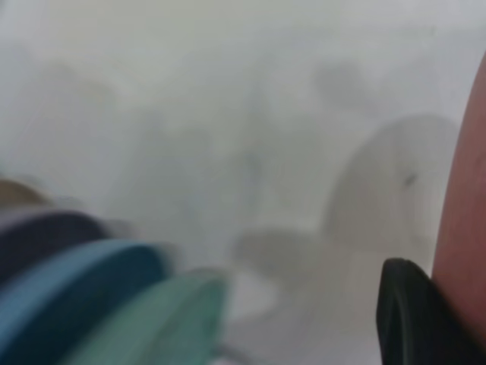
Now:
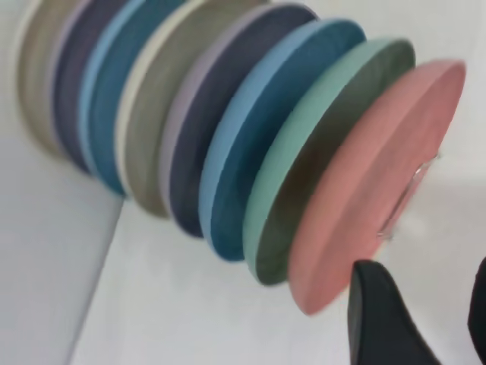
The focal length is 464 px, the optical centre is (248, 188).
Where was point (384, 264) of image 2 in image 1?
out of view
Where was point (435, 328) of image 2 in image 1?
out of view
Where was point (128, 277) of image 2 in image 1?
out of view
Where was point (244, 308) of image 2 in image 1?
out of view
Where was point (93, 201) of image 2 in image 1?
out of view
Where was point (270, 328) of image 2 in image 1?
out of view
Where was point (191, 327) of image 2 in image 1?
out of view
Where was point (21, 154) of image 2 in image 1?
out of view
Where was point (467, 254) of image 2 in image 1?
out of view
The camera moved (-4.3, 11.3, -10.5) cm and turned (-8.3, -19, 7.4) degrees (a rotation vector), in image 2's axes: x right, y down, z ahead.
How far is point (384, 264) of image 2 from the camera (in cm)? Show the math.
Match in image 1: out of view, so can't triangulate
Estimated depth ≈ 43.9 cm
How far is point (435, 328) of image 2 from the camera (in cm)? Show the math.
Match in image 1: out of view, so can't triangulate
Estimated depth ≈ 42.4 cm
